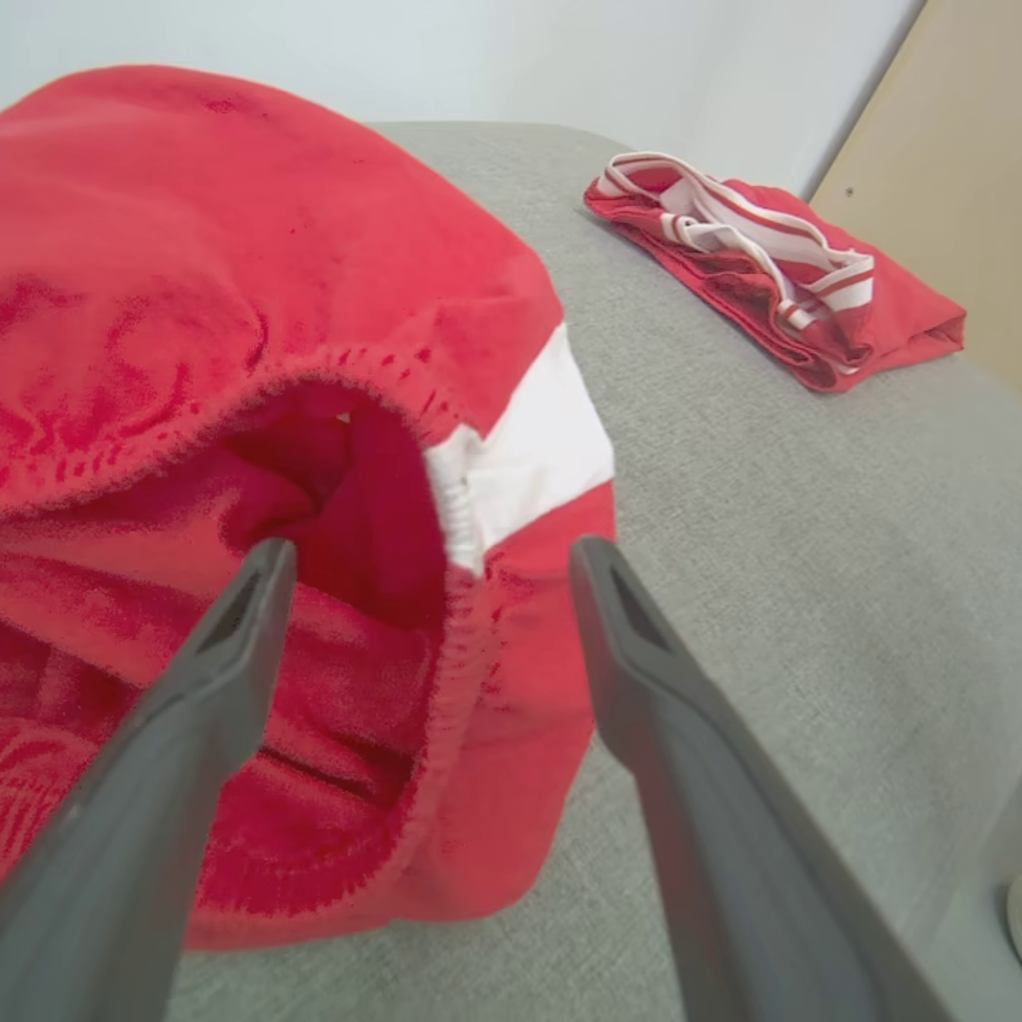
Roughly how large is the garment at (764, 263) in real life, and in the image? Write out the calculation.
Actual size ≈ 19.1 cm
Endpoints: (613, 158), (908, 364)
Apparent size = √((908 − 613)² + (364 − 158)²) = 360 px
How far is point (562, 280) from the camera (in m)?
0.306
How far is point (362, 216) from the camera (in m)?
0.155
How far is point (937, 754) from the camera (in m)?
0.213
